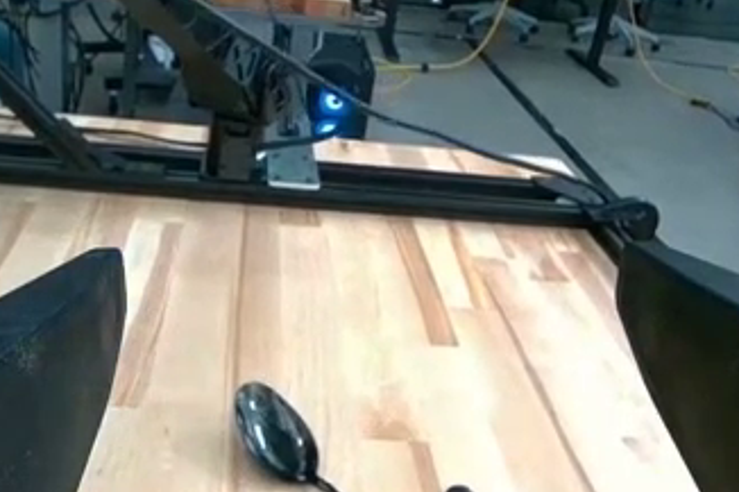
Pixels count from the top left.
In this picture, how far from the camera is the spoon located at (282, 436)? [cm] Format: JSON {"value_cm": 42.2}
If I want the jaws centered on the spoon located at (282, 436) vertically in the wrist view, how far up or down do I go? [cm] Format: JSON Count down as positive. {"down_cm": 24.0}
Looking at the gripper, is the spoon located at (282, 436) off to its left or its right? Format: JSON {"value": "left"}
